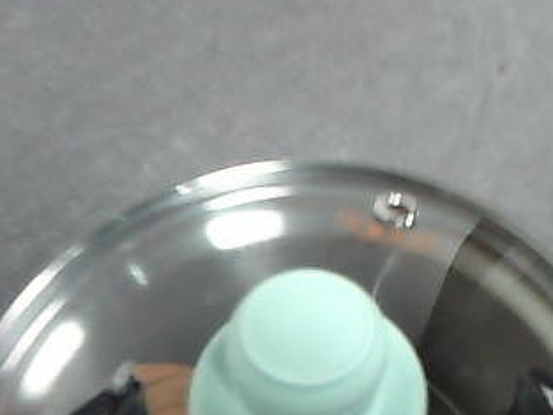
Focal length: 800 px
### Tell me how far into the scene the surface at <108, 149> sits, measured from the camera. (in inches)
Around 17 inches

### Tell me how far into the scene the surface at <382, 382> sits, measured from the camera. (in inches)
Around 6 inches

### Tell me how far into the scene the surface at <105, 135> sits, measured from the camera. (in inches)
Around 18 inches

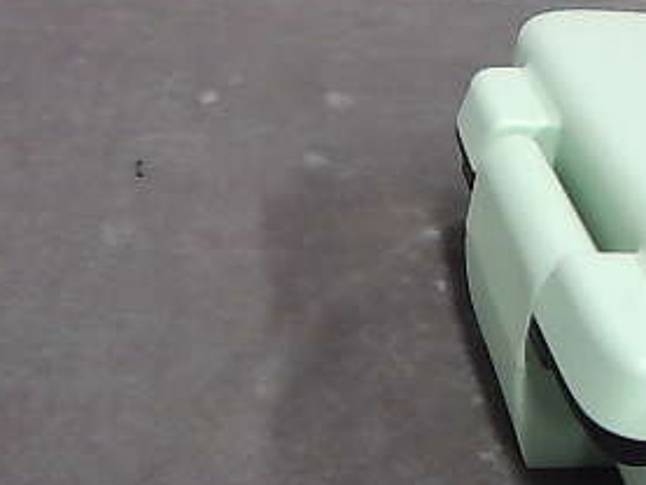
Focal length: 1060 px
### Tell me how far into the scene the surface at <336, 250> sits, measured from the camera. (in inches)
Around 16 inches

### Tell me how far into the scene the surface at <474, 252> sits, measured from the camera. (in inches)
Around 13 inches

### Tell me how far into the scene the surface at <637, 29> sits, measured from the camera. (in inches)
Around 15 inches

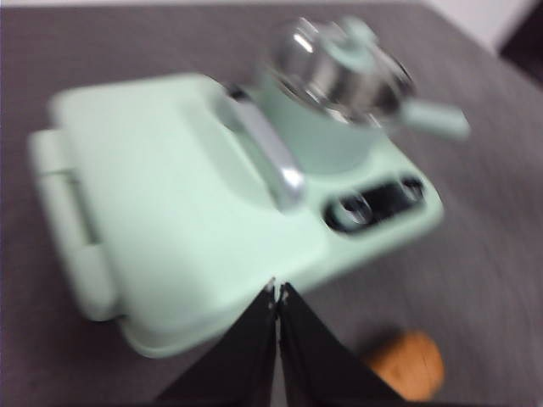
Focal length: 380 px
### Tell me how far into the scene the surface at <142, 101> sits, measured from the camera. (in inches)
Around 15 inches

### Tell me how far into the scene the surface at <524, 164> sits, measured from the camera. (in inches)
Around 25 inches

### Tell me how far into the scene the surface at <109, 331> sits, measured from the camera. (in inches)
Around 13 inches

